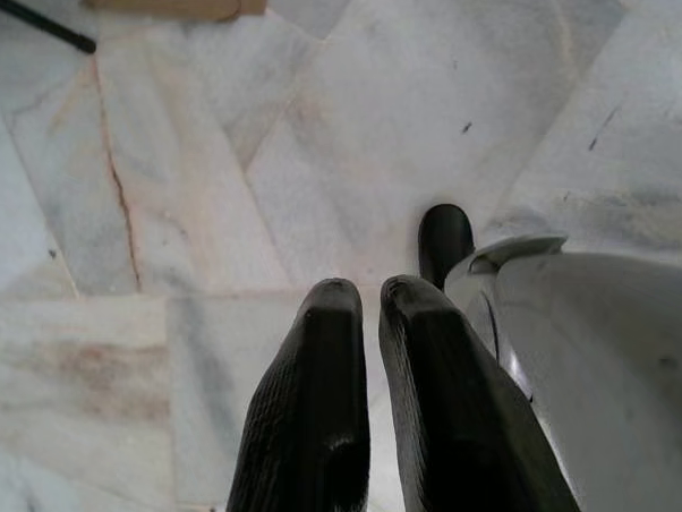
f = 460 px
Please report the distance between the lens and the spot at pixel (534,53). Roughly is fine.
About 62 centimeters from the camera.

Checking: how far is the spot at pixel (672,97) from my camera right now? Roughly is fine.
The camera is 60 centimeters from the spot at pixel (672,97).

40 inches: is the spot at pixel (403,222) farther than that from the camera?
no

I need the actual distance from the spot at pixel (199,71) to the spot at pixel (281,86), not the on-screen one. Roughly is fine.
About 13 centimeters.

